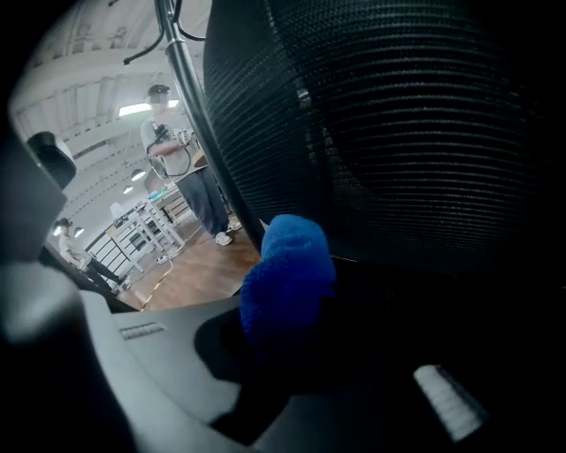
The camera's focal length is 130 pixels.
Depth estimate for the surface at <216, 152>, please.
~21.9 cm
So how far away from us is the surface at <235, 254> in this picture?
~109.2 cm
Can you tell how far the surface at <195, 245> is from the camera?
~147.1 cm
